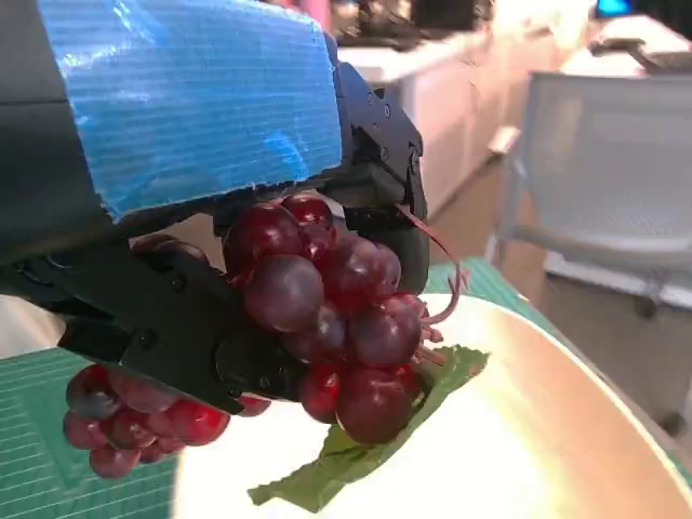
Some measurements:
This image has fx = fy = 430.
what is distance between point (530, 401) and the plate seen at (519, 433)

about 2.2 cm

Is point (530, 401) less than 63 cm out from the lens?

yep

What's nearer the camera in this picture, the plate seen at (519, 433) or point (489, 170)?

the plate seen at (519, 433)

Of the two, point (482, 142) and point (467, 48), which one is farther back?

point (482, 142)

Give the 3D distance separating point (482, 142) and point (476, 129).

about 15.6 cm

